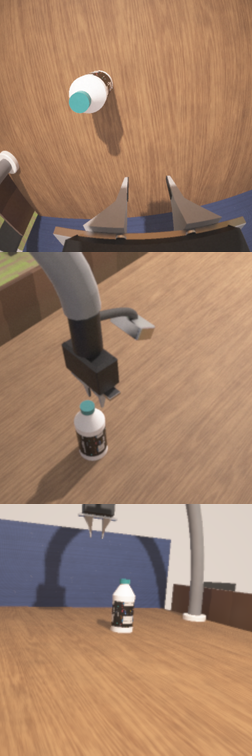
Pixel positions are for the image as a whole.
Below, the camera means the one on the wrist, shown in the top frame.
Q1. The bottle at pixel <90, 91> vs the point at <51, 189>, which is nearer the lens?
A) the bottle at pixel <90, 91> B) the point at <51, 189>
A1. A

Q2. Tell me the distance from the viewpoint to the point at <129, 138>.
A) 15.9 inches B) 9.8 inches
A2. A

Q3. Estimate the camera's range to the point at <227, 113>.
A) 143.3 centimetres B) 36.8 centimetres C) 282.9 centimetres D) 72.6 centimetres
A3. B

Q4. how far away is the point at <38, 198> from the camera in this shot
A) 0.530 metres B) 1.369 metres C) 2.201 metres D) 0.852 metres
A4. A

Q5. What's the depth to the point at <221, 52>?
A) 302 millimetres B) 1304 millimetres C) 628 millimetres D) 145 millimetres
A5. A

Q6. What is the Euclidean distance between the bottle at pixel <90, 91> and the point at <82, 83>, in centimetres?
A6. 2.2 centimetres

